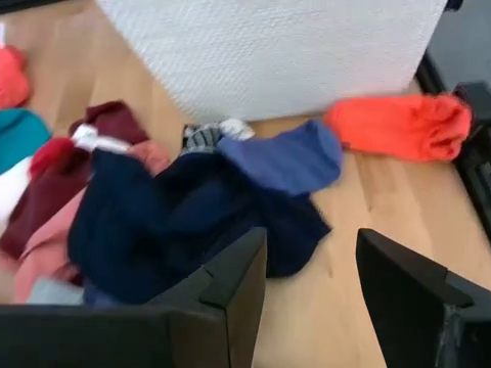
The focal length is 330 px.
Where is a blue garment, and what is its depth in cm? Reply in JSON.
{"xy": [16, 129], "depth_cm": 44.3}
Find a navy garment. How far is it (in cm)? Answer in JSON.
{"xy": [154, 224], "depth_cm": 23.9}
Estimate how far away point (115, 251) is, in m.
0.232
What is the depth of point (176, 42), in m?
0.284
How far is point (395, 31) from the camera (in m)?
0.295
